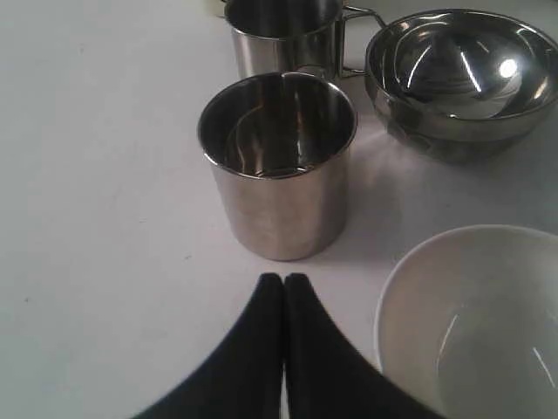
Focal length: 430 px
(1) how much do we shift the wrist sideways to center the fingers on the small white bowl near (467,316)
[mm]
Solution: 93 millimeters to the right, approximately.
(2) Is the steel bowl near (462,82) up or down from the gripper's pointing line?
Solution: The gripper should go up.
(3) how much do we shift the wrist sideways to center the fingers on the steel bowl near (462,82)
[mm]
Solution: 126 millimeters to the right, approximately.
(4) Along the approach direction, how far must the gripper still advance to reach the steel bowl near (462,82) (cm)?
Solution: The steel bowl near (462,82): 20.4 centimeters.
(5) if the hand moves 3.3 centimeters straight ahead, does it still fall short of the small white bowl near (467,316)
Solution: Yes
